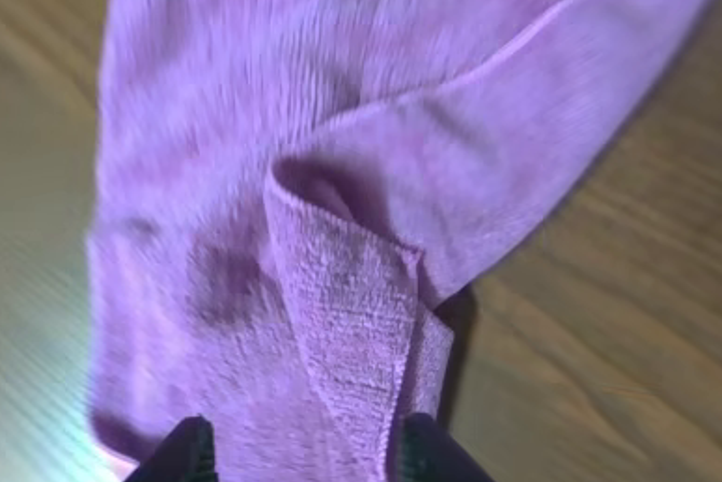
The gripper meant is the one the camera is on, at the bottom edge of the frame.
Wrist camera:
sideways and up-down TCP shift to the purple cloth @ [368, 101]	3.0 cm right; 1.4 cm up
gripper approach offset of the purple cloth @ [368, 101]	20.0 cm
